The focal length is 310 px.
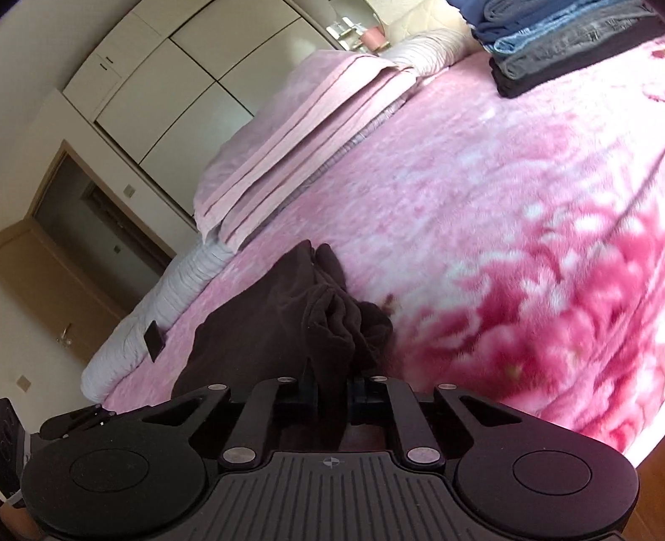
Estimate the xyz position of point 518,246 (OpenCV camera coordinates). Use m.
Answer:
(0.106, -0.015, 0.159)

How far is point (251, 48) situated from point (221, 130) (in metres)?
0.741

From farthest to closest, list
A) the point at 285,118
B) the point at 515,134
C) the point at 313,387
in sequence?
1. the point at 285,118
2. the point at 515,134
3. the point at 313,387

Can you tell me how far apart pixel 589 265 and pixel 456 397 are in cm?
10.3

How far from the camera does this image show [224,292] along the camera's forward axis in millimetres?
668

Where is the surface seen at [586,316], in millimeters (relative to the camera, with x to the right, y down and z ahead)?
(111, 18, 105)

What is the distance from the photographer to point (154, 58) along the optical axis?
6.049ft

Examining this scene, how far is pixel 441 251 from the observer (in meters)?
0.213

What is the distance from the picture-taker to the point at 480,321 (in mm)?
147

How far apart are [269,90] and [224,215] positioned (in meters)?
1.805

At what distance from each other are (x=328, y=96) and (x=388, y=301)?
2.582 ft

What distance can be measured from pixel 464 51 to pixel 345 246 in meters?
0.923

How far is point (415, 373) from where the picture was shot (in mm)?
155

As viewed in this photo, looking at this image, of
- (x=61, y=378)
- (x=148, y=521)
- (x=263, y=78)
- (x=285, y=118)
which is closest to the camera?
(x=148, y=521)

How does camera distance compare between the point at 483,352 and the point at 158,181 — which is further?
the point at 158,181

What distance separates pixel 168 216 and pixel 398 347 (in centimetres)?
253.9

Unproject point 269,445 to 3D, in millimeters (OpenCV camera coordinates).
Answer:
(-14, 39, 63)

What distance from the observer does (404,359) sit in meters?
0.168

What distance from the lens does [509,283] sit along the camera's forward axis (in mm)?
148

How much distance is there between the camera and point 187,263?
0.932m

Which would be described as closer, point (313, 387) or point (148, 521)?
point (148, 521)

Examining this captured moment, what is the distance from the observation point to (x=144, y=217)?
7.251 feet

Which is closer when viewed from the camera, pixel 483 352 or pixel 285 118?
pixel 483 352
